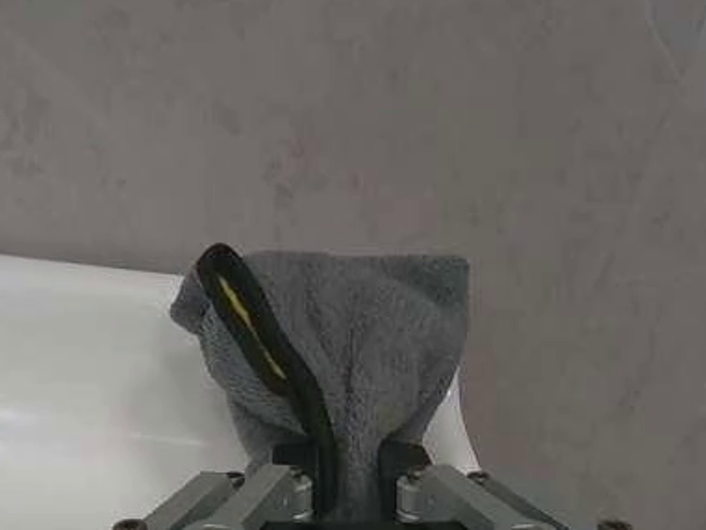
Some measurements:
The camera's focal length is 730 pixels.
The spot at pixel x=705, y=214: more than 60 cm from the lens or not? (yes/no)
no

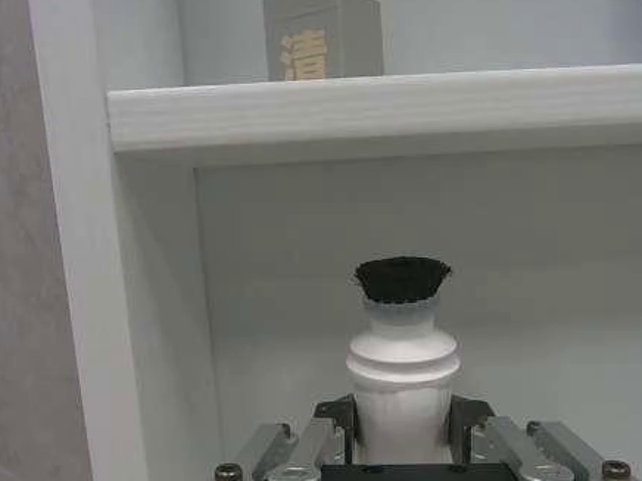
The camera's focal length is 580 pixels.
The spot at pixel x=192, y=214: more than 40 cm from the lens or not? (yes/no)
no

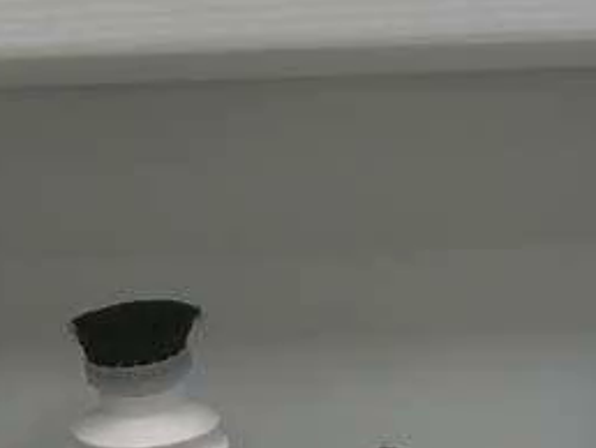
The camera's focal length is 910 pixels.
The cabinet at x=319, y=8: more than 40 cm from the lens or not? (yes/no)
no

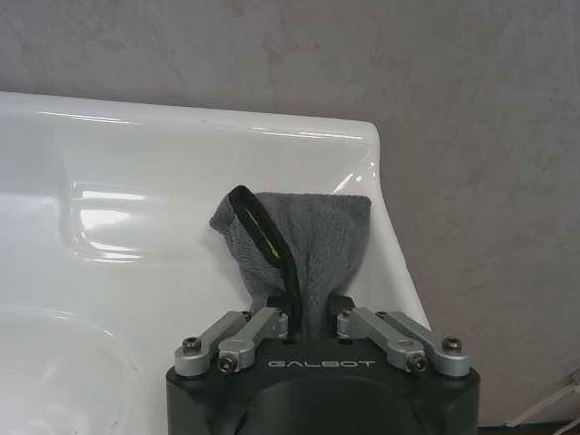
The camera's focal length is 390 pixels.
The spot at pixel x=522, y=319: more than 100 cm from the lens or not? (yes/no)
no

